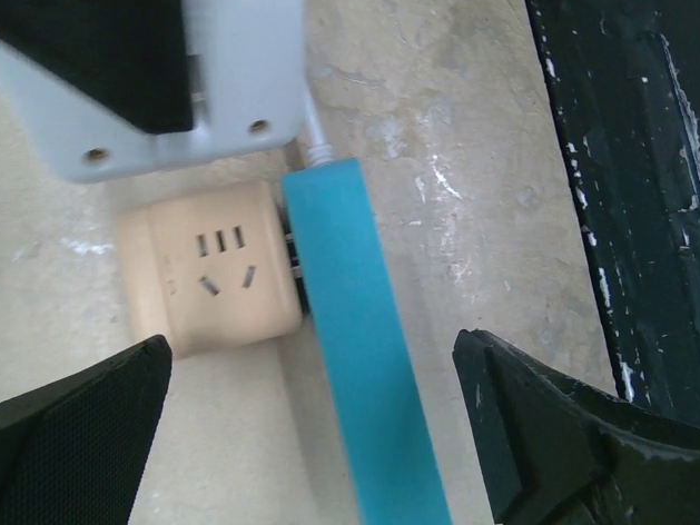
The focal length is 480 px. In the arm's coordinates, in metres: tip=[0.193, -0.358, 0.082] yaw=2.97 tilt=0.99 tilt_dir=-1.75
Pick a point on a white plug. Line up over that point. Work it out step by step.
White plug: at (213, 297)
Going straight down, the gripper lands at: (322, 339)
Offset right in the image ≈ -0.038 m
Offset up in the image ≈ 0.014 m
Image right, in the arm's axes = (cos(yaw), sin(yaw)) = (cos(2.97), sin(2.97)) = (-0.985, 0.171)
Image up, in the arm's axes = (-sin(yaw), cos(yaw)) = (-0.171, -0.985)
Move = offset right · image right + offset up · image up = -0.038 · (-0.985, 0.171) + 0.014 · (-0.171, -0.985) = (0.035, -0.020) m
New position = tip + move = (0.193, -0.358) + (0.035, -0.020) = (0.228, -0.378) m
Length of the move = √(0.035² + (-0.020)²) = 0.040 m
Lined up to begin with (within 0.02 m)? 0.040 ≥ 0.02, so no
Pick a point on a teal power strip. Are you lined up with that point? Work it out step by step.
Teal power strip: at (376, 402)
Going straight down, the gripper lands at: (322, 339)
Offset right in the image ≈ 0.019 m
Offset up in the image ≈ -0.022 m
Image right, in the arm's axes = (cos(yaw), sin(yaw)) = (cos(2.97), sin(2.97)) = (-0.985, 0.171)
Image up, in the arm's axes = (-sin(yaw), cos(yaw)) = (-0.171, -0.985)
Move = offset right · image right + offset up · image up = 0.019 · (-0.985, 0.171) + (-0.022) · (-0.171, -0.985) = (-0.015, 0.025) m
New position = tip + move = (0.193, -0.358) + (-0.015, 0.025) = (0.178, -0.333) m
Length of the move = √((-0.015)² + 0.025²) = 0.029 m
Lined up (within 0.02 m)? 0.029 ≥ 0.02, so no
